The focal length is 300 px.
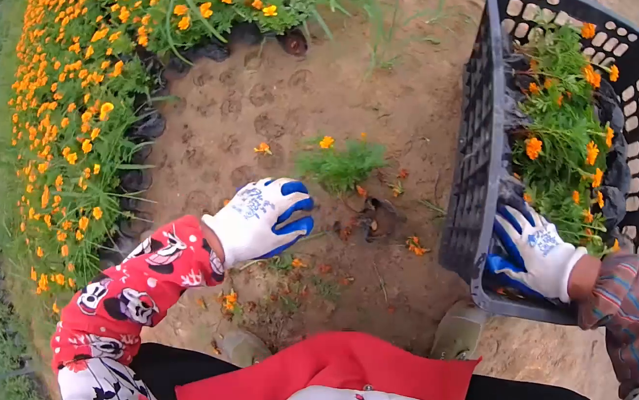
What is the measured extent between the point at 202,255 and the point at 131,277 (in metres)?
0.081

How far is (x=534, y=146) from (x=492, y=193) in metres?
0.157

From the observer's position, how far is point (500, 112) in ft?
0.885

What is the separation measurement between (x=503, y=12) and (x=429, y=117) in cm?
25.7

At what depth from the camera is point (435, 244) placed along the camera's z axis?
53.0 centimetres

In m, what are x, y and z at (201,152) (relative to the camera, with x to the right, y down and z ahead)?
(-0.287, -0.114, 0.682)

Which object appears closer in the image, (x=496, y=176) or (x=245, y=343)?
(x=496, y=176)

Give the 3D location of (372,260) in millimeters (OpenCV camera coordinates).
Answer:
(103, 115, 561)

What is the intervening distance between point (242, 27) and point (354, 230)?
1.851 ft

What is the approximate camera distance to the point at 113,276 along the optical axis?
0.250 meters

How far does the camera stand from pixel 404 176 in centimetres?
55.4

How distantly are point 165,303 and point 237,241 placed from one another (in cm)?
10.9

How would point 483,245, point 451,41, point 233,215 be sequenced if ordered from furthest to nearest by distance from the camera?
point 451,41 → point 233,215 → point 483,245

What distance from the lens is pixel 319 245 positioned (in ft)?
1.928

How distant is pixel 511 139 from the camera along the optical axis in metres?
0.393

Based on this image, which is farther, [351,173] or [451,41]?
[451,41]

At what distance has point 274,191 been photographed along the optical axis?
0.337 m

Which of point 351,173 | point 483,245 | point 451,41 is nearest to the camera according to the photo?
point 483,245

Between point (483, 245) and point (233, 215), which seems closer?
point (483, 245)

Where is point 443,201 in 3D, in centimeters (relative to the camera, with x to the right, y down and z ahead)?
(23.0, 0.5, 52.2)

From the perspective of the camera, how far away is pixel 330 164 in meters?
0.485

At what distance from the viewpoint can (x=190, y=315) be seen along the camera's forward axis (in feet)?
2.212

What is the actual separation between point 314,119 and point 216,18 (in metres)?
0.308
